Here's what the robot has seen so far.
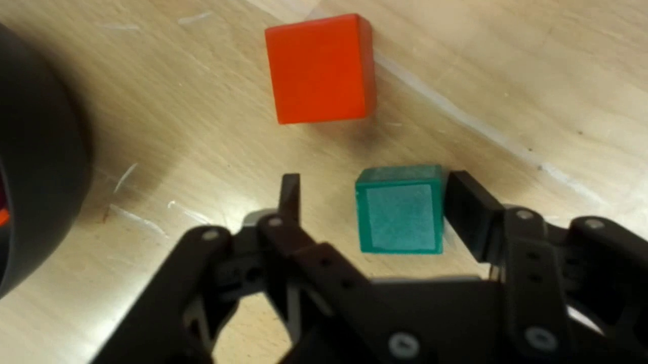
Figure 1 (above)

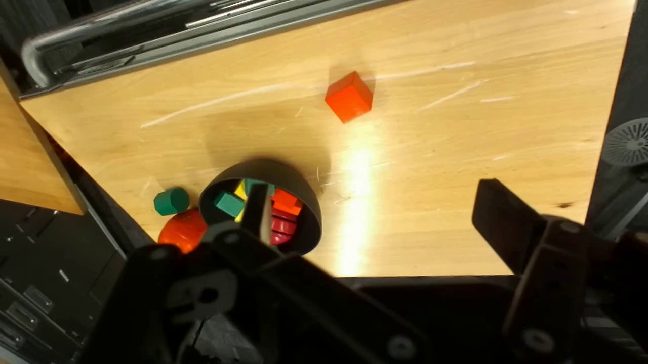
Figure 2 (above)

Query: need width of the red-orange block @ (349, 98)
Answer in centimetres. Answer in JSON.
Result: {"answer_cm": 4.5}
